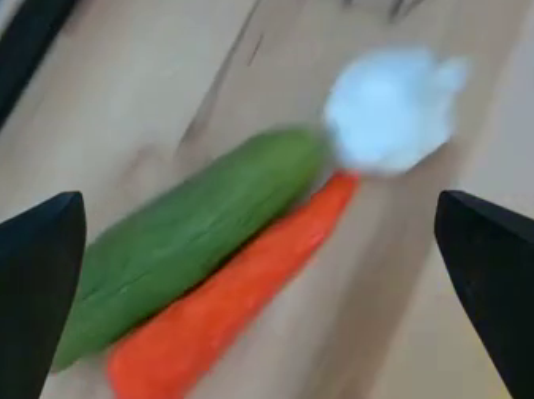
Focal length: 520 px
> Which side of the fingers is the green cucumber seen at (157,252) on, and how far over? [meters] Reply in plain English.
The off-center distance of the green cucumber seen at (157,252) from the gripper centerline is 0.034 meters to the left.
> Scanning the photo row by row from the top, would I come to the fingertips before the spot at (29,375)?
Yes.
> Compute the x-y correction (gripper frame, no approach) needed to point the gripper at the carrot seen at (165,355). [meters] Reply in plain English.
The in-plane displacement from the gripper axis to the carrot seen at (165,355) amounts to 0.030 meters to the left and 0.104 meters down.
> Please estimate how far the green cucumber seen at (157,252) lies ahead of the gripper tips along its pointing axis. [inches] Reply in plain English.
Measured along the approach axis, the fingertips are short of the green cucumber seen at (157,252) by 3.5 inches.
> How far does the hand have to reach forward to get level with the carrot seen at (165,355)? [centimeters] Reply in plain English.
The approach depth from the fingertips to the carrot seen at (165,355) is about 6.9 centimeters.
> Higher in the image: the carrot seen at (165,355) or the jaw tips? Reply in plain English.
The jaw tips are higher in the image.
